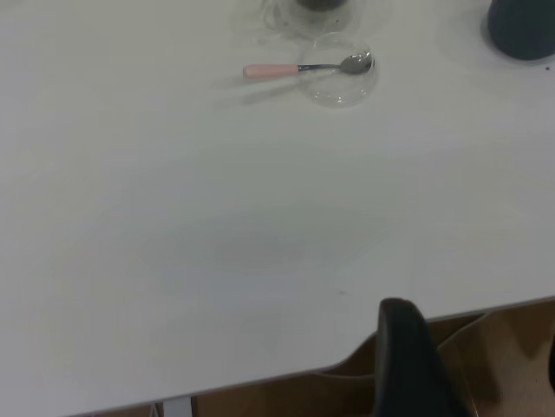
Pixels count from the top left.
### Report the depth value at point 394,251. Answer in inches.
19.3 in

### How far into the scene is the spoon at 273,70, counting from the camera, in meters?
0.570 m

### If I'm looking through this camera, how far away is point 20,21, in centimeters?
61.2 cm

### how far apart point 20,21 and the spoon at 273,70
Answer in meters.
0.300 m

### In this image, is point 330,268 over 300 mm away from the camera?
Yes

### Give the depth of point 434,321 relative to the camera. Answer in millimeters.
469 mm

